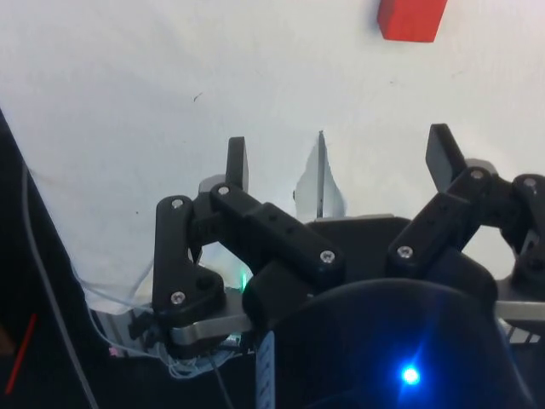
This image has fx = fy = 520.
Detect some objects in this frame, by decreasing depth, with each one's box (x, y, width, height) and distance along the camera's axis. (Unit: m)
red stick: [5, 314, 32, 81]; 1.066 m
red block: [378, 0, 69, 43]; 0.497 m

